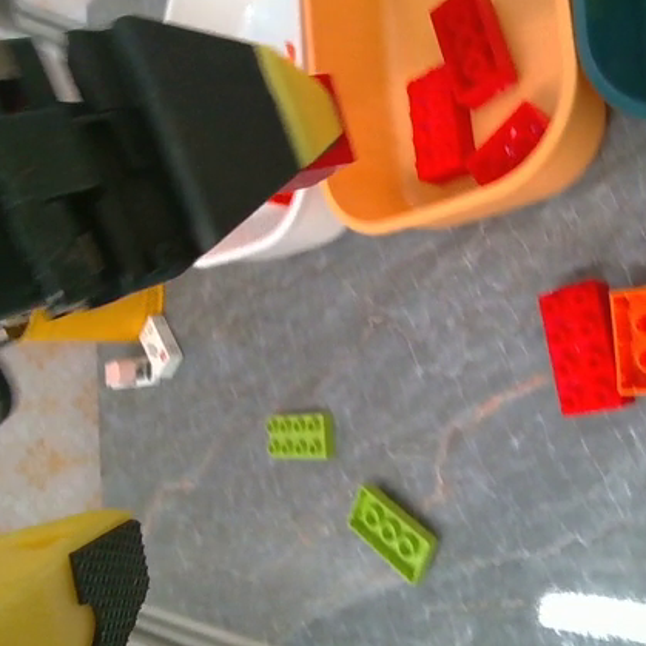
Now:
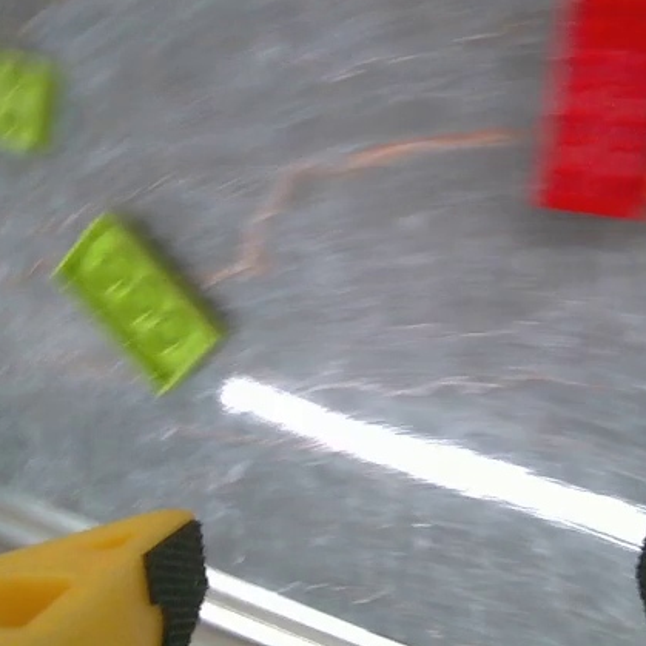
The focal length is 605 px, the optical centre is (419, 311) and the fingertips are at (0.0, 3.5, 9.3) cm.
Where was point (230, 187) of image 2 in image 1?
[420, 450]
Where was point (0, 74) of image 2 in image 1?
[308, 422]
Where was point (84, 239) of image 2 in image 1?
[359, 499]
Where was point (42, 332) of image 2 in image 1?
[351, 561]
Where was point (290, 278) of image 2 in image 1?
[464, 494]
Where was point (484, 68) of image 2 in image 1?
[521, 346]
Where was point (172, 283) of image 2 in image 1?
[405, 515]
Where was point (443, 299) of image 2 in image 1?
[548, 486]
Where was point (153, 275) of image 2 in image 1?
[393, 512]
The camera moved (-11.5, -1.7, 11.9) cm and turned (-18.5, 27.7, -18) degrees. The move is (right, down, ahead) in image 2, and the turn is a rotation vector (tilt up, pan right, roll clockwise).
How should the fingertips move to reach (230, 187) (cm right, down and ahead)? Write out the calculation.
Match in image 1: (420, 450)
Lens distortion: small
With the camera's turn undone = (420, 450) rotated by (18.5, -27.7, 18) degrees = (91, 199)
Parallax in x = 91 - 230 = -139 px
Pixels from centre = 91 - 419 = -328 px
Depth = (focal length · move right - pixels from centre · move ahead) / parallax = (605 · (-11.5) - (-328) · 11.9) / (-139) = (-6957.5 - (-3903.2)) / (-139) = -3054.3 / (-139) = 22.0 cm
Right of the camera = (x - centre x) · depth / focal length = (230 - 419) · 22.0 / 605 = -6.9 cm
Down from the camera = (y - centre y) · depth / focal length = (187 - 311) · 22.0 / 605 = -4.5 cm
From the fingertips = (right, down, depth) - fingertips = (-6.9, -4.5, 22.0) - (0.0, 3.5, 9.3) = (-6.9, -8.0, 12.7) cm
Is that point where the fingertips would close? no
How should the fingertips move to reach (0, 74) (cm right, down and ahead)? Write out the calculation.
Match in image 1: (308, 422)
Lens distortion: too large to triangulate
Estimated depth ≈ 22.6 cm
Right of the camera ≈ -15.9 cm
Down from the camera ≈ -9.0 cm
From the fingertips = (right, down, depth) - fingertips = (-15.9, -9.0, 22.6) - (0.0, 3.5, 9.3) = (-15.9, -12.5, 13.3) cm
Is that point where the fingertips would close? no
